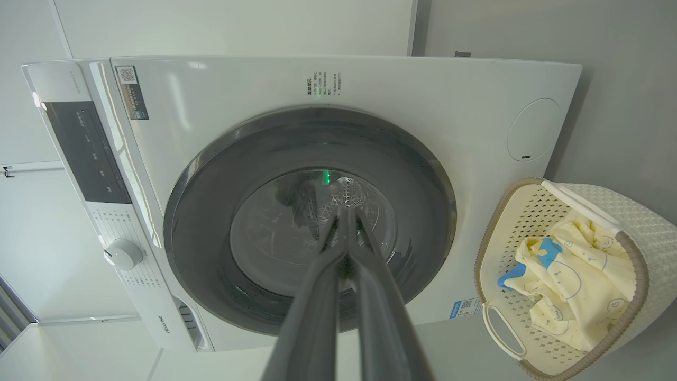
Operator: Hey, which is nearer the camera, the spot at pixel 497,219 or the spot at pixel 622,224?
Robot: the spot at pixel 622,224
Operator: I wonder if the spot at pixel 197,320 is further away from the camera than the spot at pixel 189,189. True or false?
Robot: true
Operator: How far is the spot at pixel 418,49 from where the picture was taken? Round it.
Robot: 0.90m
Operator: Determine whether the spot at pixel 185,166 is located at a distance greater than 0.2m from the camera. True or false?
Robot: true
